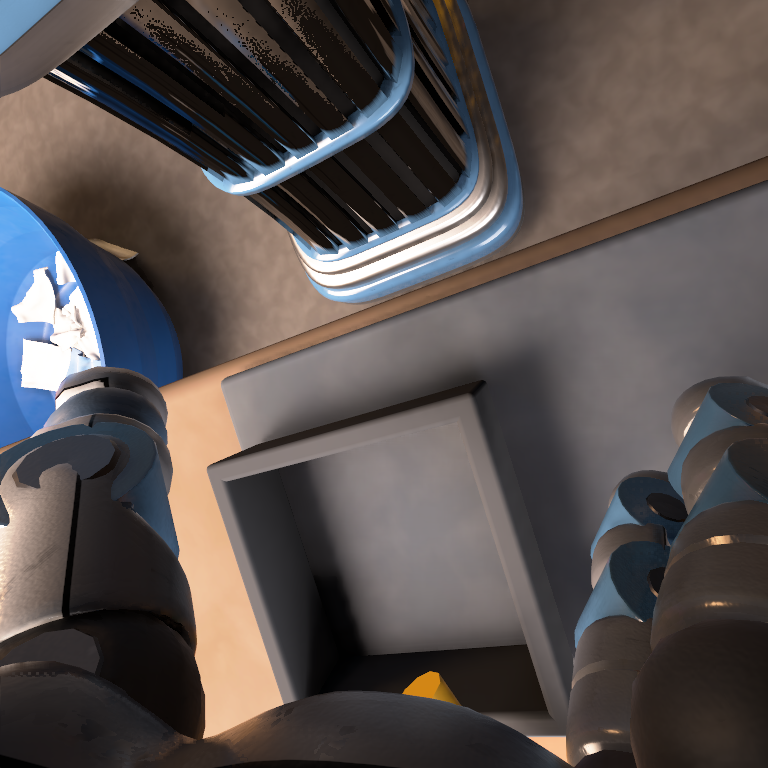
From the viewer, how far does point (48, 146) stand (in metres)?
1.326

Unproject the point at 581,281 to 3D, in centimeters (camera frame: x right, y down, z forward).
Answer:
(6.7, -3.5, 15.1)

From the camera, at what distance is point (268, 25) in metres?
0.383

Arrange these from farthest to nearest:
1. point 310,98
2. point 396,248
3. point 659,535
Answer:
point 396,248 → point 310,98 → point 659,535

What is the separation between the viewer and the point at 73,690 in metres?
0.040

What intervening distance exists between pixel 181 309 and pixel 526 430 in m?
1.264

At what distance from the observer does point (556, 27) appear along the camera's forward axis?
0.863 m

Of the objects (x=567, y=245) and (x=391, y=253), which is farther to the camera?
(x=391, y=253)

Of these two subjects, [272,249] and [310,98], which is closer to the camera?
[310,98]

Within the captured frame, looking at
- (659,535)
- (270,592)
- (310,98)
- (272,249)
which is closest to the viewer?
(659,535)

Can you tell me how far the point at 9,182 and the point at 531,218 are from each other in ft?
5.198

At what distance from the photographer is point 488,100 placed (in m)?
0.763

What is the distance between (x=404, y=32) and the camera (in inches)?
18.96

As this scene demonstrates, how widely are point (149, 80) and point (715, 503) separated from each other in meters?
0.482

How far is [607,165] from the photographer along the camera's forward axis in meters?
0.864

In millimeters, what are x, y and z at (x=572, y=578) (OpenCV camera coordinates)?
(70, 72, 165)

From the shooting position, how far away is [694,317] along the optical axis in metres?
0.142

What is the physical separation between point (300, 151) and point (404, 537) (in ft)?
1.621

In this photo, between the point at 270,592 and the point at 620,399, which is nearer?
the point at 620,399

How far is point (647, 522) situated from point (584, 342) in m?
0.072

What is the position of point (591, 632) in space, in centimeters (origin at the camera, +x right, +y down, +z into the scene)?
(3.8, 4.5, 8.1)

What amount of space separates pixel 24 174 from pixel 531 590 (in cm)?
183.5

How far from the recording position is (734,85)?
78.6cm
